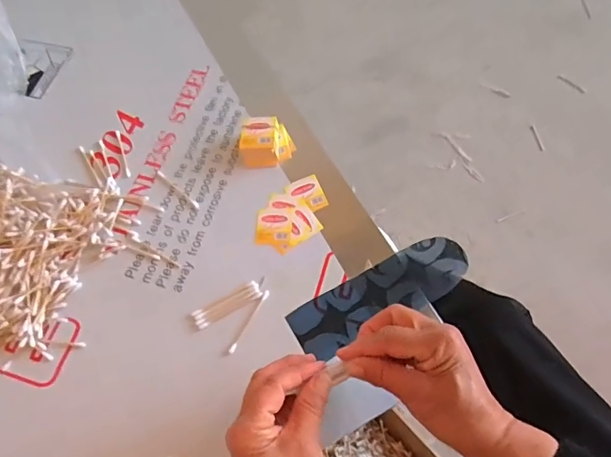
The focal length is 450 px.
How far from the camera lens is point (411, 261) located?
0.462 metres

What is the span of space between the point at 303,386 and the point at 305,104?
2.701 ft

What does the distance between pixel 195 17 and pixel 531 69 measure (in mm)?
835

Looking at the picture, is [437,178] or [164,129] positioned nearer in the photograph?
[164,129]

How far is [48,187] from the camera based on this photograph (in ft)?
1.717

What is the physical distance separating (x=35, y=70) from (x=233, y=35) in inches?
10.87

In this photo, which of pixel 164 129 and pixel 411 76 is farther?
pixel 411 76

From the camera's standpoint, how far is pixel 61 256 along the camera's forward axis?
48.9 cm

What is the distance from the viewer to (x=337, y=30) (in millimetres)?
1129

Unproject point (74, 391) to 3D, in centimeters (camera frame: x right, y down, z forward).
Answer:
(-22.7, 16.0, 44.0)

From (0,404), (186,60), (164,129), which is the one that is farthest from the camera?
(186,60)

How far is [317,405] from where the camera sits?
1.086 ft

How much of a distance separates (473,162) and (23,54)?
0.876m

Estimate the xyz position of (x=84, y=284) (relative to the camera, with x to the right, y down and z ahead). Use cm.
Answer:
(-23.8, 6.1, 48.2)

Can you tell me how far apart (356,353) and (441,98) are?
2.942ft

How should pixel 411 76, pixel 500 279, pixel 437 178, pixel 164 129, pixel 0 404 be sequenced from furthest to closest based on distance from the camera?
1. pixel 411 76
2. pixel 437 178
3. pixel 500 279
4. pixel 164 129
5. pixel 0 404

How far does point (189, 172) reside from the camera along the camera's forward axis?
535 millimetres

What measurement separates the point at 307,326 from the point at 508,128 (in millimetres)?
829

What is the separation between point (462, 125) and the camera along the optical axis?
3.454 feet

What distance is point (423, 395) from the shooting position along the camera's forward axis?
0.313m

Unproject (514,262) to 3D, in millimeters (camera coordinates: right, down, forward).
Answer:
(422, 70, 909)

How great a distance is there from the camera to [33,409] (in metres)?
0.435

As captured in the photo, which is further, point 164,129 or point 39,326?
point 164,129
